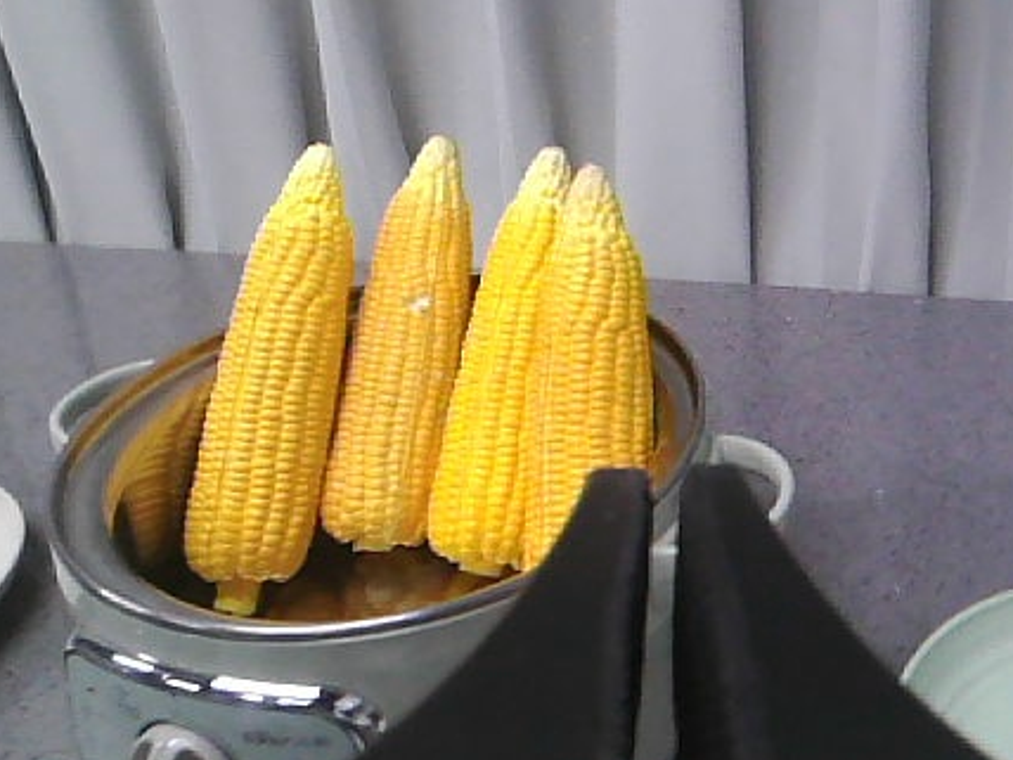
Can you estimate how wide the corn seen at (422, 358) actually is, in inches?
1.8 in
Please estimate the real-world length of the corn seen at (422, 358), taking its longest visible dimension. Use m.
I'd guess 0.182 m.
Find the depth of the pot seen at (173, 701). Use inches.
About 13.7 in from the camera.
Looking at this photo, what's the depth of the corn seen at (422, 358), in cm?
Close to 49.0 cm.
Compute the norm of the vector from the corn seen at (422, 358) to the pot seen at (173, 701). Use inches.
6.8 in or so.
